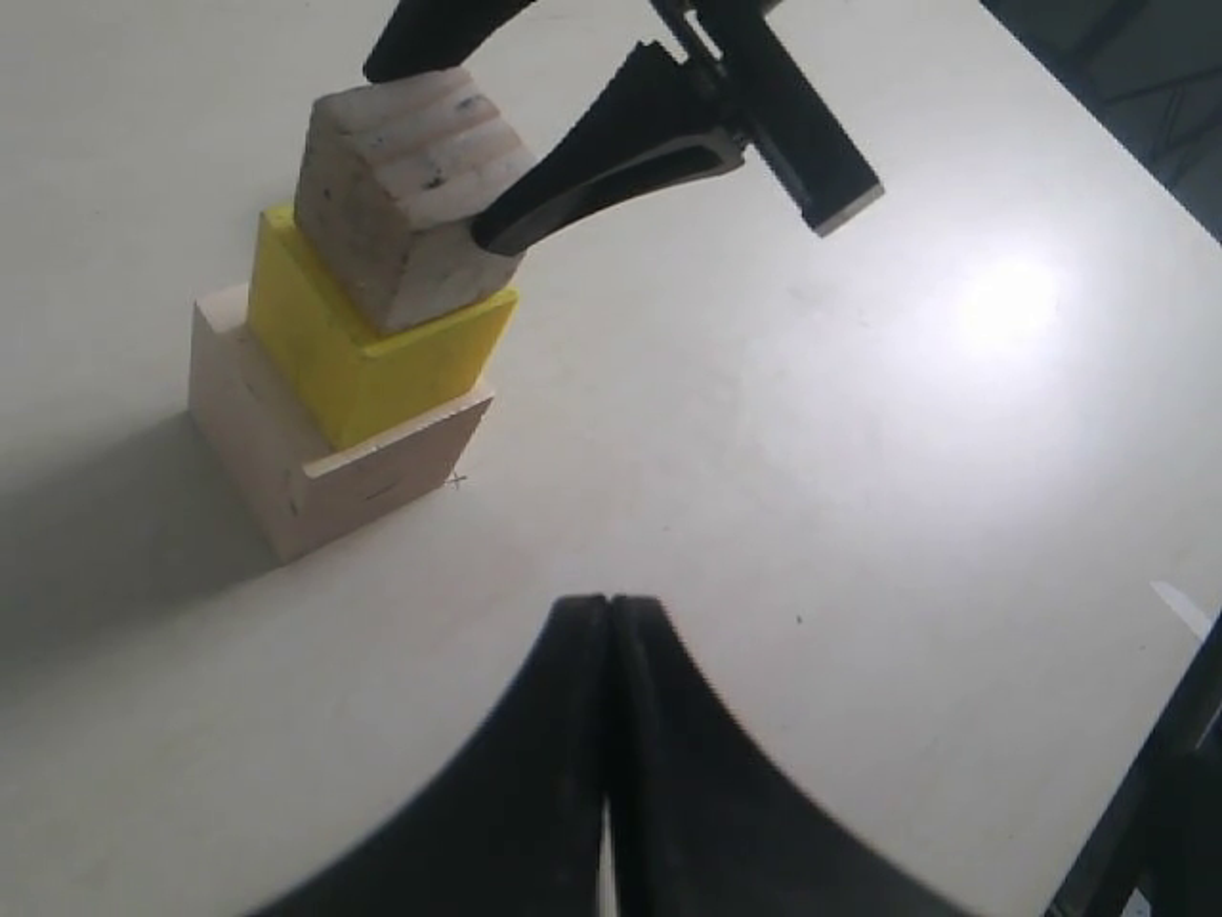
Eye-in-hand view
### Which half of the frame is the better place to drop a tool that must not touch the smaller wooden cube seen at (409, 157), left or right?
right

### Suppose someone pokes the smaller wooden cube seen at (409, 157) so it slides left in the picture; does it go away from the centre or toward the centre of the frame?
away from the centre

